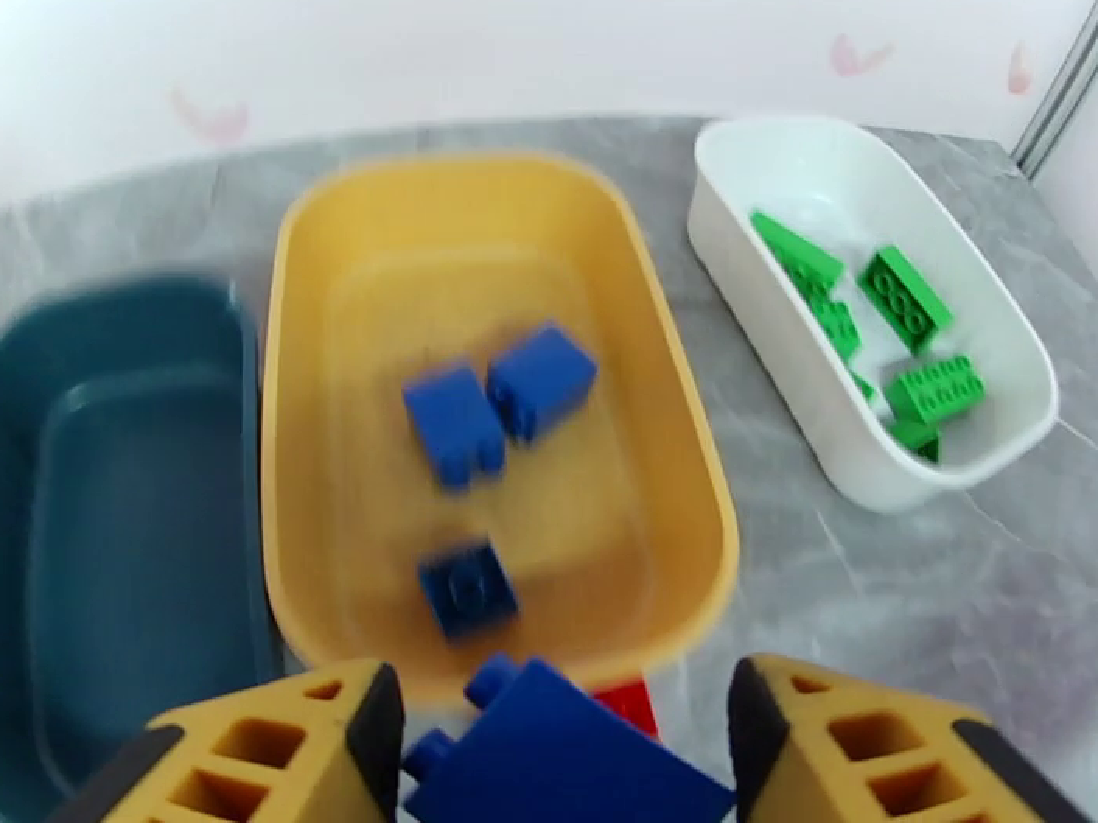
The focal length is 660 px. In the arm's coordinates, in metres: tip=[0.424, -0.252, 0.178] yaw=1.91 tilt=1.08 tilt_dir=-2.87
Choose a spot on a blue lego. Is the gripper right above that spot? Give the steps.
Blue lego: pixel (565, 758)
Going straight down, the gripper lands at: (585, 685)
Offset right in the image ≈ -0.004 m
Offset up in the image ≈ -0.011 m
Image right, in the arm's axes = (cos(yaw), sin(yaw)) = (cos(1.91), sin(1.91)) = (-0.333, 0.943)
Image up, in the arm's axes = (-sin(yaw), cos(yaw)) = (-0.943, -0.333)
Move = offset right * image right + offset up * image up = -0.004 * (-0.333, 0.943) + (-0.011) * (-0.943, -0.333) = (0.012, 0.000) m
Goal = tip + move = (0.424, -0.252) + (0.012, 0.000) = (0.436, -0.252) m
Distance to move = sqrt(0.012^2 + 0.000^2) = 0.012 m
Lined up (within 0.02 m)? 0.012 < 0.02, so yes
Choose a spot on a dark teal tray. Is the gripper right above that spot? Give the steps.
Dark teal tray: pixel (106, 501)
Going straight down, the gripper lands at: (585, 685)
Offset right in the image ≈ -0.202 m
Offset up in the image ≈ 0.074 m
Image right, in the arm's axes = (cos(yaw), sin(yaw)) = (cos(1.91), sin(1.91)) = (-0.333, 0.943)
Image up, in the arm's axes = (-sin(yaw), cos(yaw)) = (-0.943, -0.333)
Move = offset right * image right + offset up * image up = -0.202 * (-0.333, 0.943) + 0.074 * (-0.943, -0.333) = (-0.003, -0.215) m
Goal = tip + move = (0.424, -0.252) + (-0.003, -0.215) = (0.421, -0.467) m
Distance to move = sqrt((-0.003)^2 + (-0.215)^2) = 0.215 m
Lined up (within 0.02 m)? 0.215 >= 0.02, so no
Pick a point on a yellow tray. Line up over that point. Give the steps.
Yellow tray: pixel (433, 213)
Going straight down, the gripper lands at: (585, 685)
Offset right in the image ≈ -0.054 m
Offset up in the image ≈ 0.238 m
Image right, in the arm's axes = (cos(yaw), sin(yaw)) = (cos(1.91), sin(1.91)) = (-0.333, 0.943)
Image up, in the arm's axes = (-sin(yaw), cos(yaw)) = (-0.943, -0.333)
Move = offset right * image right + offset up * image up = -0.054 * (-0.333, 0.943) + 0.238 * (-0.943, -0.333) = (-0.206, -0.130) m
Goal = tip + move = (0.424, -0.252) + (-0.206, -0.130) = (0.218, -0.382) m
Distance to move = sqrt((-0.206)^2 + (-0.130)^2) = 0.244 m
Lined up to begin with (within 0.02 m)? 0.244 >= 0.02, so no
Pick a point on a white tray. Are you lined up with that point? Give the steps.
White tray: pixel (790, 167)
Going straight down, the gripper lands at: (585, 685)
Offset right in the image ≈ 0.164 m
Offset up in the image ≈ 0.324 m
Image right, in the arm's axes = (cos(yaw), sin(yaw)) = (cos(1.91), sin(1.91)) = (-0.333, 0.943)
Image up, in the arm's axes = (-sin(yaw), cos(yaw)) = (-0.943, -0.333)
Move = offset right * image right + offset up * image up = 0.164 * (-0.333, 0.943) + 0.324 * (-0.943, -0.333) = (-0.360, 0.047) m
Goal = tip + move = (0.424, -0.252) + (-0.360, 0.047) = (0.064, -0.205) m
Distance to move = sqrt((-0.360)^2 + 0.047^2) = 0.363 m
Lined up (within 0.02 m)? 0.363 >= 0.02, so no
